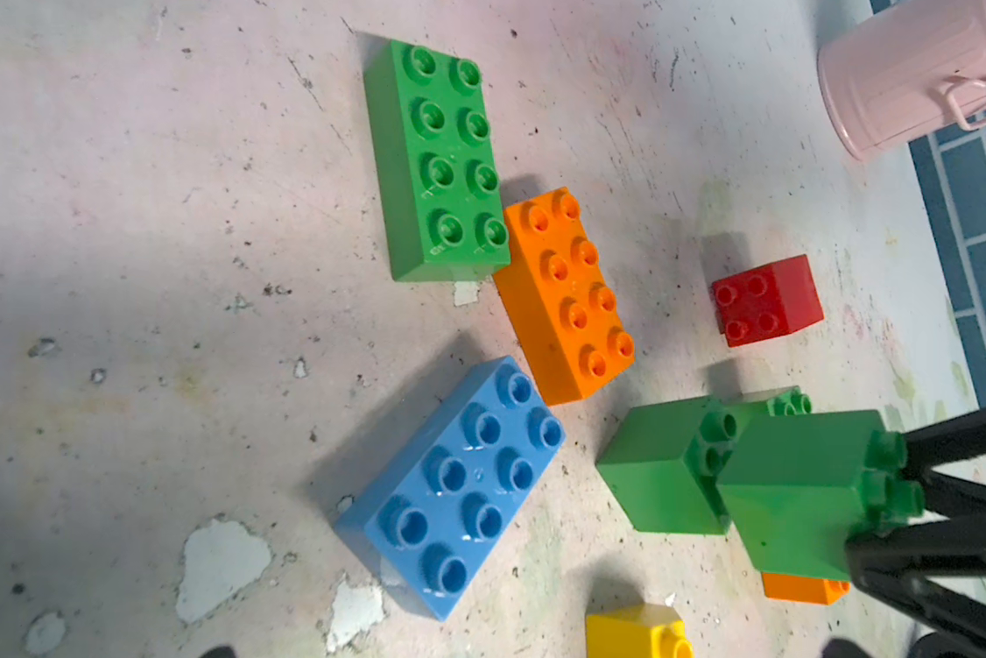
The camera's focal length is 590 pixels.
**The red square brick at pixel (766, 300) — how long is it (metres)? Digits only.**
0.047

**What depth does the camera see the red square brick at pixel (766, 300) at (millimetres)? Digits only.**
270

